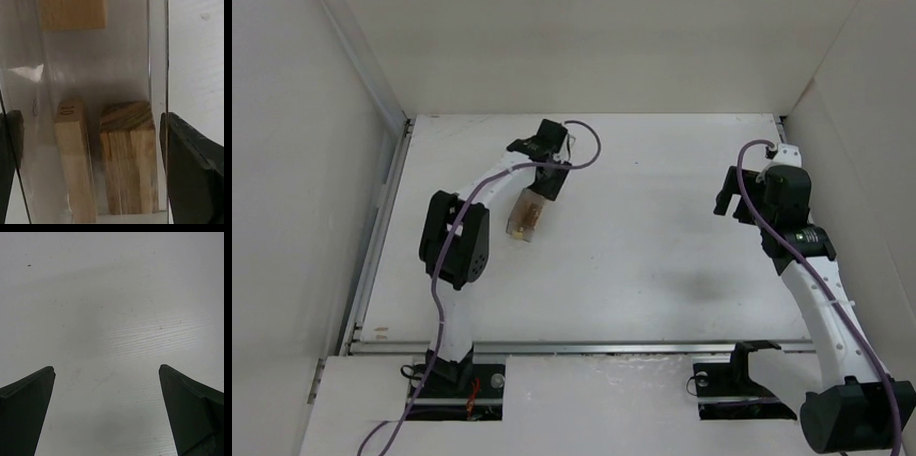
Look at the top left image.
Does a 4.3 centimeters opening suffice to grasp the striped block at x=128, y=159 across its width? -> Yep.
Please tell me how long the striped block at x=128, y=159 is. (in centimetres) Reply in plain English. -> The estimated length of the striped block at x=128, y=159 is 5.6 centimeters.
Distance of the tan bar at x=75, y=159 from the lens, in centimetres? Reply in plain English. -> The camera's distance to the tan bar at x=75, y=159 comes out to 16.8 centimeters.
the depth at the striped block at x=128, y=159, in centimetres? Reply in plain English. -> Looking through the camera, the striped block at x=128, y=159 is about 15.9 centimeters away.
